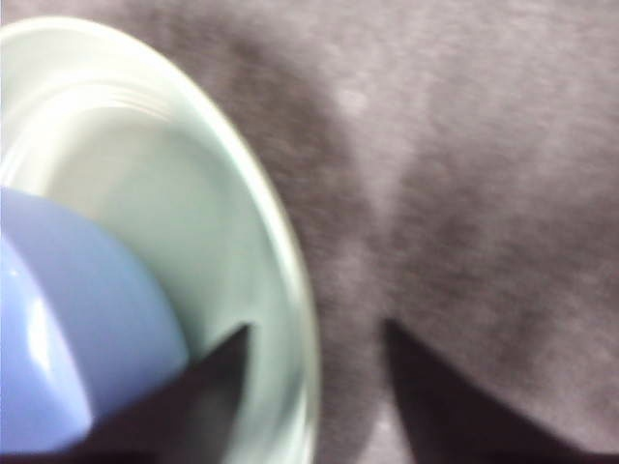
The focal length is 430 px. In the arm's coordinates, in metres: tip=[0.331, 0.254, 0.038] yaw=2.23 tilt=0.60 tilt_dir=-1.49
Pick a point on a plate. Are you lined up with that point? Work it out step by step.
Plate: pixel (112, 135)
Spot straight below the gripper: (320, 335)
Gap right in the picture ≈ -0.081 m
Gap up in the picture ≈ 0.060 m
Picture right, in the arm's axes = (cos(yaw), sin(yaw)) = (cos(2.23), sin(2.23)) = (-0.612, 0.790)
Picture up, in the arm's axes = (-sin(yaw), cos(yaw)) = (-0.790, -0.612)
Move = gap right * picture right + gap up * picture up = -0.081 * (-0.612, 0.790) + 0.060 * (-0.790, -0.612) = (0.002, -0.101) m
Goal = tip + move = (0.331, 0.254) + (0.002, -0.101) = (0.333, 0.153) m
Distance to move = sqrt(0.002^2 + (-0.101)^2) = 0.101 m
Lined up (within 0.02 m)? 0.101 >= 0.02, so no
